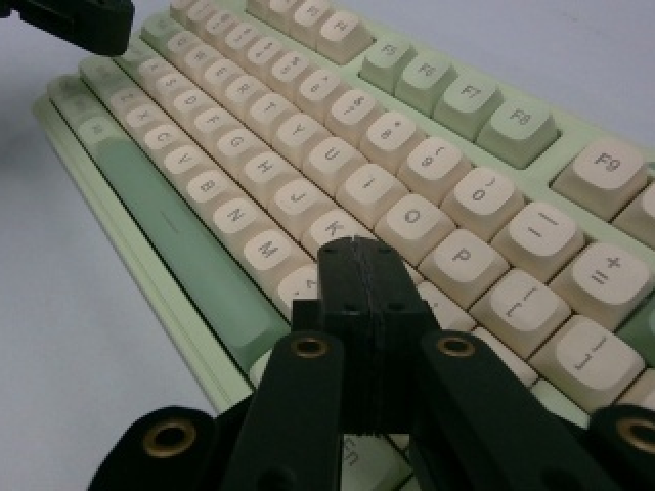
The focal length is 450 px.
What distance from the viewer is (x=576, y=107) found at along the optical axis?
18.6 centimetres

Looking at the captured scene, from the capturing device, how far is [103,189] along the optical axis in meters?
0.173

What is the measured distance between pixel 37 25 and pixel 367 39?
0.430 feet

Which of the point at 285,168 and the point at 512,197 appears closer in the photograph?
the point at 512,197

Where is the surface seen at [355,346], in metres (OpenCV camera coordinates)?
(0.005, 0.017, 0.075)

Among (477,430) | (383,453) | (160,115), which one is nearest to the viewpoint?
(477,430)

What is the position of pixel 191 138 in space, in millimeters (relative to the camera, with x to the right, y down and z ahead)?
(-56, -44, 181)

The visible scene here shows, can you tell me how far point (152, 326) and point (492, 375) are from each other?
5.20 inches

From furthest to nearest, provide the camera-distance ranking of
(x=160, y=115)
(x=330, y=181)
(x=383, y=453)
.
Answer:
(x=160, y=115)
(x=330, y=181)
(x=383, y=453)

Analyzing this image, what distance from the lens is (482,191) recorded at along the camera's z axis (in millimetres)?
128

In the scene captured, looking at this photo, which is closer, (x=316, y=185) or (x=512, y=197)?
(x=512, y=197)

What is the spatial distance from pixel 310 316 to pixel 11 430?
13.3 cm

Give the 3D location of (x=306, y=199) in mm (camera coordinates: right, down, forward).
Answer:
(-7, -15, 144)

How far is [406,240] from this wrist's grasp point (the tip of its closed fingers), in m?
0.025

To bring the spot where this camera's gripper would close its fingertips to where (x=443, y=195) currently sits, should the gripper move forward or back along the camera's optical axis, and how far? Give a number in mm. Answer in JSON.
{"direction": "forward", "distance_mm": 23}

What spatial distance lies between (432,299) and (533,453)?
70mm

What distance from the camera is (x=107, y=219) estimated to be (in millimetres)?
166

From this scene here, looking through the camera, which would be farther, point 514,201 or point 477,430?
point 514,201

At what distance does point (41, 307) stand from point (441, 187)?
160 millimetres

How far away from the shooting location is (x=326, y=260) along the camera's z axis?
9.5 cm

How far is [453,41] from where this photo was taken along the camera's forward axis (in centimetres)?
22.4

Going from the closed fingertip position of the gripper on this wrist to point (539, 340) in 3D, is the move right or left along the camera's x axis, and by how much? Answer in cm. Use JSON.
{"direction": "right", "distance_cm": 4.6}

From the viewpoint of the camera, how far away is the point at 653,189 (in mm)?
115

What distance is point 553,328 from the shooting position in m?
0.110

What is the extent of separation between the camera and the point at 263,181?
0.496ft

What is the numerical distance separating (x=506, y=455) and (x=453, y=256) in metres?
0.079

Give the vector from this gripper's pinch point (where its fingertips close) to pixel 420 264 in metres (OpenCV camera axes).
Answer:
(0.021, -0.001, 0.014)
